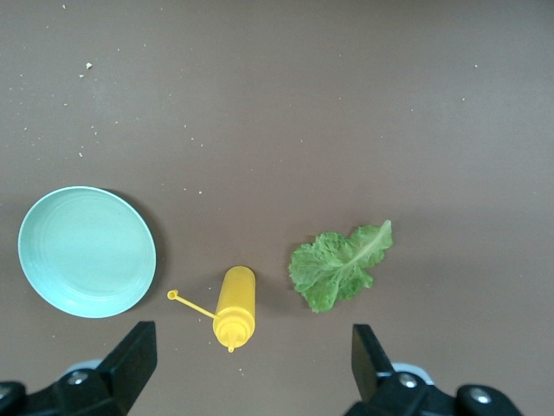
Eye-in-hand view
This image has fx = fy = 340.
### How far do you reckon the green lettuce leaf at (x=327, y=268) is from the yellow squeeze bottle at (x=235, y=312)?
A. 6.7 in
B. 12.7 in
A.

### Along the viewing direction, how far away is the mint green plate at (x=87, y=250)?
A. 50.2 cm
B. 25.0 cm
A.

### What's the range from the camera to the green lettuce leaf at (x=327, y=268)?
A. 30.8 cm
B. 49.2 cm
B.

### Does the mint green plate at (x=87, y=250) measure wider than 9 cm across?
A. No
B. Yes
B.

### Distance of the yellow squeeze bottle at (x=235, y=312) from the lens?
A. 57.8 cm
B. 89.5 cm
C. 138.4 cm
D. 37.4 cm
D.

